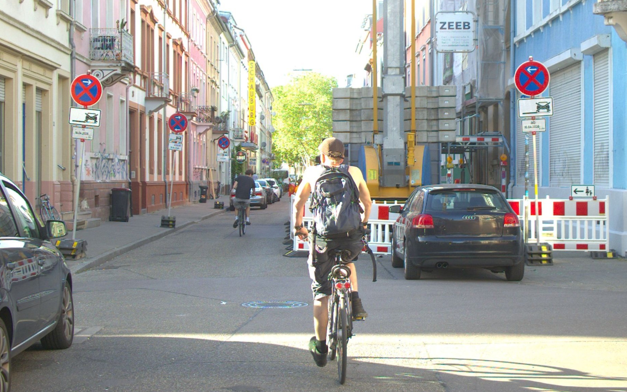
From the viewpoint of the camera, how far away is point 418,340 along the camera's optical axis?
35.5ft

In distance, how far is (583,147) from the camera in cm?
2493

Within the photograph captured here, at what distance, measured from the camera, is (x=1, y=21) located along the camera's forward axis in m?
22.9

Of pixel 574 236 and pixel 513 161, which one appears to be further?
pixel 513 161

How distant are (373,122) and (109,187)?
29.1 ft

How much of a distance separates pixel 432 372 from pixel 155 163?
3642 cm

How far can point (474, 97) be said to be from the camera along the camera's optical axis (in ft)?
116

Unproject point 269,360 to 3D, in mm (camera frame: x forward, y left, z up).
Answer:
(9540, 363, -1334)

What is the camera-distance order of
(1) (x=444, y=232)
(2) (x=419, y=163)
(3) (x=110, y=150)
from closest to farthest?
1. (1) (x=444, y=232)
2. (2) (x=419, y=163)
3. (3) (x=110, y=150)

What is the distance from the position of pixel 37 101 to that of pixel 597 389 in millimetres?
20053

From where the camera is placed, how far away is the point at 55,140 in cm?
2824

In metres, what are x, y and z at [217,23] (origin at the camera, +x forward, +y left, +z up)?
(71.68, 5.92, 10.52)

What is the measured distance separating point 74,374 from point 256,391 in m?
1.65

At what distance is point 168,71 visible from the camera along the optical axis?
48260 mm

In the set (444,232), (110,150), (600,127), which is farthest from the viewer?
(110,150)

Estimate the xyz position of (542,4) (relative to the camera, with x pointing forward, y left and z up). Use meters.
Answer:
(29.73, -5.83, 4.84)

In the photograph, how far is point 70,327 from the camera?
394 inches

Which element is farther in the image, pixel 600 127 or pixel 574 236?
pixel 574 236

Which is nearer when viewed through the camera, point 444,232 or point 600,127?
point 444,232

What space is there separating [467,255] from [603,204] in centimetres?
485

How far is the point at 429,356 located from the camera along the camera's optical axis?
32.7 feet

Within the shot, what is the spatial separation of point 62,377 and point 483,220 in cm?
907

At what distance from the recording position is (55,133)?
92.6 feet
